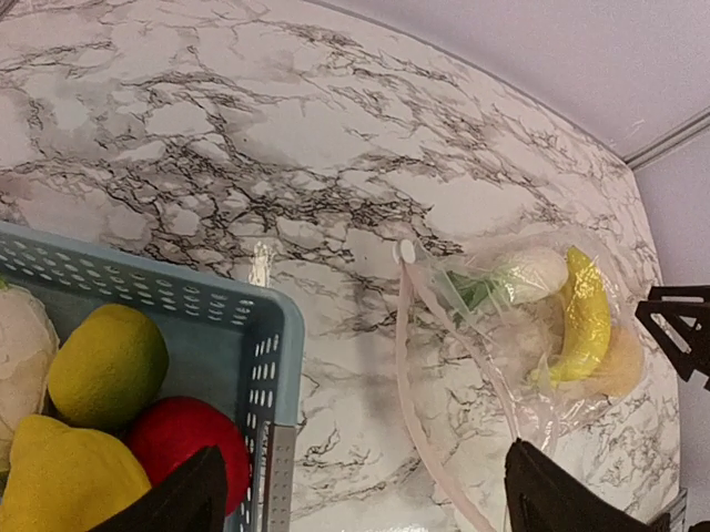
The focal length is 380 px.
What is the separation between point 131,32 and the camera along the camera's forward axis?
10.87 inches

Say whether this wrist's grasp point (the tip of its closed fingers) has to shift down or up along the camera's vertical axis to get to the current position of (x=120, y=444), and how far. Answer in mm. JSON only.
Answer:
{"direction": "down", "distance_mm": 19}

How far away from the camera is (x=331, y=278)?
0.952 feet

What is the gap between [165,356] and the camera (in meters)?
0.18

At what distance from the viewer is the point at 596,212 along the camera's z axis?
20.43 inches

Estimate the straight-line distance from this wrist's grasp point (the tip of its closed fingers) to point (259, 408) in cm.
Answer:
12.0

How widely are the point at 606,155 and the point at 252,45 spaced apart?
0.68m

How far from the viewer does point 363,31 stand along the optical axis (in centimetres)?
41.1

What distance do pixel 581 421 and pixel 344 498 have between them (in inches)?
11.86

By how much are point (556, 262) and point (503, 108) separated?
27.0cm

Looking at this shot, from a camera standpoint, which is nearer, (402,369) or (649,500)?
(402,369)

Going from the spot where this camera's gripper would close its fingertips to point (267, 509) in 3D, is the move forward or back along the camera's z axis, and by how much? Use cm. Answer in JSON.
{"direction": "forward", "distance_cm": 5.6}

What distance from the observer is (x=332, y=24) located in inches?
15.45

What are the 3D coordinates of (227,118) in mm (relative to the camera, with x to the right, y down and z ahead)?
(-117, -136, 294)

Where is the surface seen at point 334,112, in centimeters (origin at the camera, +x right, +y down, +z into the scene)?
(-2.7, -15.8, 34.5)

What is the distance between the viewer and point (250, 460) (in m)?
0.18

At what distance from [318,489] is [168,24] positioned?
0.45m

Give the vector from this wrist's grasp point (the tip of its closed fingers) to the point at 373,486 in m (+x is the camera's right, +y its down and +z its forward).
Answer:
(0.008, 0.107, 0.159)

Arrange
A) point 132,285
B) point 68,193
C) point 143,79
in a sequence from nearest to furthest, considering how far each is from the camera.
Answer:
point 132,285 → point 68,193 → point 143,79

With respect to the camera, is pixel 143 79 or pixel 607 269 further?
pixel 607 269

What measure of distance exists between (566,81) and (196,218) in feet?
2.04

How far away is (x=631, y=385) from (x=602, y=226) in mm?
289

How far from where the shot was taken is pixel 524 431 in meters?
0.33

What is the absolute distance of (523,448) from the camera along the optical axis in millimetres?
84

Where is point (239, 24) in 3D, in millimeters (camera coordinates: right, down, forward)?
(-134, -272, 333)

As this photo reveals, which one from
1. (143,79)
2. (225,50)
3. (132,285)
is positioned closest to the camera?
(132,285)

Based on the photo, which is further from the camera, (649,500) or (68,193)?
(649,500)
